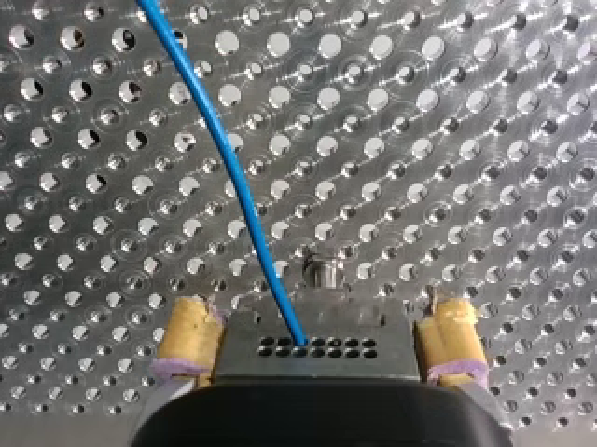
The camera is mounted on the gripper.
sensor-to-short stud seen at (319, 270) distance ... 255 mm
greater camera distance (pixel (291, 272), pixel (521, 34)) ... Pixel (291, 272)
depth at pixel (513, 297) ... 265 mm
pixel (420, 168) z distance from camera ... 237 mm
viewer distance to pixel (68, 95) ... 231 mm
